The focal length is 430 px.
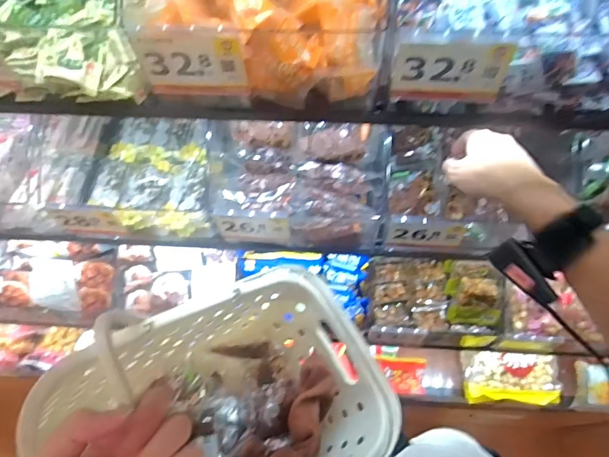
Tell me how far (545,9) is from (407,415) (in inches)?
64.14

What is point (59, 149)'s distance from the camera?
677 mm

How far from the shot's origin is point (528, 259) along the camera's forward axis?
0.399 metres

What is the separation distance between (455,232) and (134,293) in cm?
54.6

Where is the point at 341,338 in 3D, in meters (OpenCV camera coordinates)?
(0.049, 0.146, 0.569)

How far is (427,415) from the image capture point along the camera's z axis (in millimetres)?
1676

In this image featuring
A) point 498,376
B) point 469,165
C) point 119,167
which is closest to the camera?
point 469,165

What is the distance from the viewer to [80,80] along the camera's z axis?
41.3 centimetres

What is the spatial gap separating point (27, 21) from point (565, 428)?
1483 millimetres

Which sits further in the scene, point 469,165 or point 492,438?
point 492,438

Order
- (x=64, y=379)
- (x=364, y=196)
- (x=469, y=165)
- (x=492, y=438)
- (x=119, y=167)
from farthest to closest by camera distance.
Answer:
(x=492, y=438) > (x=119, y=167) > (x=364, y=196) > (x=469, y=165) > (x=64, y=379)

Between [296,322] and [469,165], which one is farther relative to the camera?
[296,322]

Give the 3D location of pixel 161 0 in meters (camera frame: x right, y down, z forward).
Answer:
(-0.120, -0.192, 0.363)

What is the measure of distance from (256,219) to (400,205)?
20.1 centimetres

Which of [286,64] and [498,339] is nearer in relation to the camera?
[286,64]

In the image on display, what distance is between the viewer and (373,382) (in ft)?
1.775

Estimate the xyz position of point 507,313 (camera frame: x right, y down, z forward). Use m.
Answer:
(0.337, 0.141, 0.702)

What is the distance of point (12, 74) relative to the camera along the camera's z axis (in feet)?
1.344

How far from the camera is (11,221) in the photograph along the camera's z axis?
61.8 cm

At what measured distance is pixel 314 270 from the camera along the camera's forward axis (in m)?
0.720

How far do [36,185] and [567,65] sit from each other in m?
0.686

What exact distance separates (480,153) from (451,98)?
3.80 inches

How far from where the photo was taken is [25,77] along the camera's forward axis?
41.3 cm
